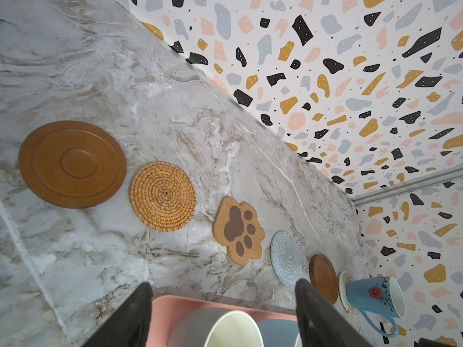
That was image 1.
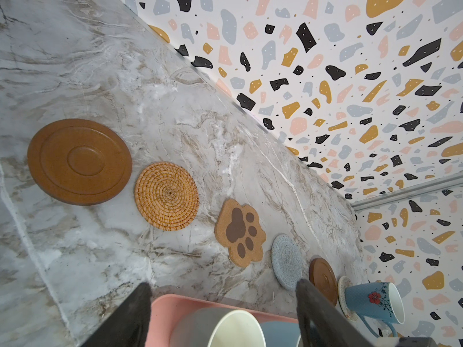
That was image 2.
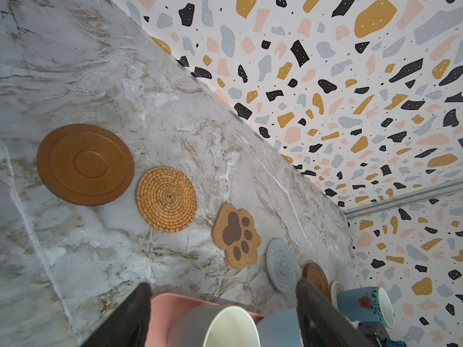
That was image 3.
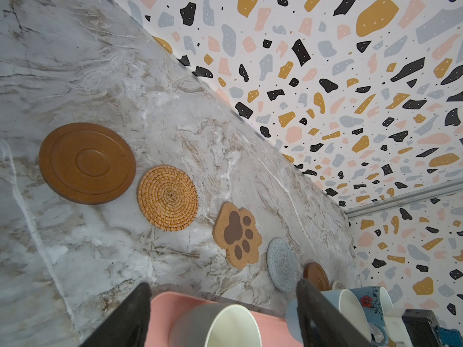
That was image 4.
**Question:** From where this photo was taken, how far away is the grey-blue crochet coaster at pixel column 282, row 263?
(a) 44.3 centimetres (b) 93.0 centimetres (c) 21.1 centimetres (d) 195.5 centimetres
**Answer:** a

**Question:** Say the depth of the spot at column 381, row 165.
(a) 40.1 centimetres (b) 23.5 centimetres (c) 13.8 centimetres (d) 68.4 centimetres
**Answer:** d

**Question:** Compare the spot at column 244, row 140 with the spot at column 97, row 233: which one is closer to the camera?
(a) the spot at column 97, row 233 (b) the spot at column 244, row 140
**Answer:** a

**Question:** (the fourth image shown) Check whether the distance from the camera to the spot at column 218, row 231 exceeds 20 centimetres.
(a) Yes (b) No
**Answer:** a

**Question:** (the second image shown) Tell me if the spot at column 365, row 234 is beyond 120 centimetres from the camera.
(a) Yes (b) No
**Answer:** b

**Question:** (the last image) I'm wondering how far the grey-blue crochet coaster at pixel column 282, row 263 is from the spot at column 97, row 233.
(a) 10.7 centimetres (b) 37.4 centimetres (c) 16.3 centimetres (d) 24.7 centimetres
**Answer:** b

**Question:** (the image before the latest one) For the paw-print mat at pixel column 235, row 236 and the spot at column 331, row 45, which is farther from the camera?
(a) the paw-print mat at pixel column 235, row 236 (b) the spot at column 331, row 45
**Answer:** b

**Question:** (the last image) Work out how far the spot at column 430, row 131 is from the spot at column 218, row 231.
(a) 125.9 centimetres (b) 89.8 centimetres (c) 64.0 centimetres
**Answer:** c

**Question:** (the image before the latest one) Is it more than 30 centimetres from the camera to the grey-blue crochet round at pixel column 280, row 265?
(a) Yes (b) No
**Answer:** a

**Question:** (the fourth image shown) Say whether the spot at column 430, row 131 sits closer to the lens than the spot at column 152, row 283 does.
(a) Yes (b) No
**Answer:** b

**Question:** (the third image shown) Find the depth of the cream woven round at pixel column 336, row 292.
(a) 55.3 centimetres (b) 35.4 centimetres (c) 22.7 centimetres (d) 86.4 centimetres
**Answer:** a

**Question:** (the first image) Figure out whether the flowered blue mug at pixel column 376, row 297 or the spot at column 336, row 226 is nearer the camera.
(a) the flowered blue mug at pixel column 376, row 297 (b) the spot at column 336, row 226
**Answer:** a

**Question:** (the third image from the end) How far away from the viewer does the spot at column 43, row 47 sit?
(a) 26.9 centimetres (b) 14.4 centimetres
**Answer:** a

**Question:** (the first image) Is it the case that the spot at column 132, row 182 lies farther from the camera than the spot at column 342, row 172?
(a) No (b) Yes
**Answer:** a

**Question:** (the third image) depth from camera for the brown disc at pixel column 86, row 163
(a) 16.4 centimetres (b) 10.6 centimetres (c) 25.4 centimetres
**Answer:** c

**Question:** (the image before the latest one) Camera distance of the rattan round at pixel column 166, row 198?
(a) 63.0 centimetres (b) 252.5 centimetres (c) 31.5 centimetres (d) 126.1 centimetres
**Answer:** c

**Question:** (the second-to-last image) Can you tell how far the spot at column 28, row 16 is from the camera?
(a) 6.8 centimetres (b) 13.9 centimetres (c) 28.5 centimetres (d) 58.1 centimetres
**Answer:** c

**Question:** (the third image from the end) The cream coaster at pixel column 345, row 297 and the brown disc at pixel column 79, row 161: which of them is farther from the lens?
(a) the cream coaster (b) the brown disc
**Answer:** a

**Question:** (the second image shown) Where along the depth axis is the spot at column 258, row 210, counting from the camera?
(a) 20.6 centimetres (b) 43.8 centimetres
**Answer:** b

